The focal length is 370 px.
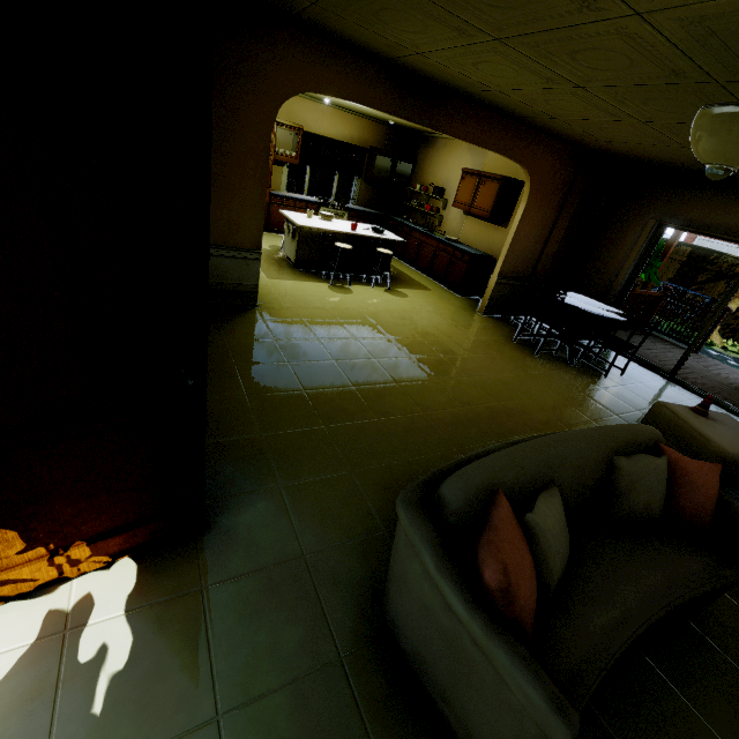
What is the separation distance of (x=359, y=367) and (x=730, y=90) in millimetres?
3402

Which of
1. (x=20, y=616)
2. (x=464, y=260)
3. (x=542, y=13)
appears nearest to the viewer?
(x=20, y=616)

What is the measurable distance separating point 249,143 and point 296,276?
2.49m

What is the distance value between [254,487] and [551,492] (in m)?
1.66

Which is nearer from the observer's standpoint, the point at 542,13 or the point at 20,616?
the point at 20,616

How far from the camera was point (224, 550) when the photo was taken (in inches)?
75.1

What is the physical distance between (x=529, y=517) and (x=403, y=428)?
1727 millimetres

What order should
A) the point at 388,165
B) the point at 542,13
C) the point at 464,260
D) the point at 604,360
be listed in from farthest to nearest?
the point at 388,165, the point at 464,260, the point at 604,360, the point at 542,13

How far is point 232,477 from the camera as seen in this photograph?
2.32 meters

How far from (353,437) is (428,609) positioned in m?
1.61

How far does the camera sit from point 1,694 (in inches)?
50.8

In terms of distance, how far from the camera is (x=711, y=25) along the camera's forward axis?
1780mm

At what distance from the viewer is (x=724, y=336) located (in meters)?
11.8

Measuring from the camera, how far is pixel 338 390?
11.3 ft

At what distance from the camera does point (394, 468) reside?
272 centimetres

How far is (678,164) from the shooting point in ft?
16.5

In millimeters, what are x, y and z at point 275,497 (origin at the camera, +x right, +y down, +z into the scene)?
(-576, 781, 2262)

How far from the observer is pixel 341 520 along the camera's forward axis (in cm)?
223

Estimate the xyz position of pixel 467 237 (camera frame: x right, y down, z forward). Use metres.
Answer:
(2.11, -2.86, 7.98)

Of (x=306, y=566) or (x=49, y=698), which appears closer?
(x=49, y=698)

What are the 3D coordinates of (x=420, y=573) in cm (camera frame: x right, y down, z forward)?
(20, 77, 140)

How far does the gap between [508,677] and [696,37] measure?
3.04 metres

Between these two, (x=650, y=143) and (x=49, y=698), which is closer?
(x=49, y=698)
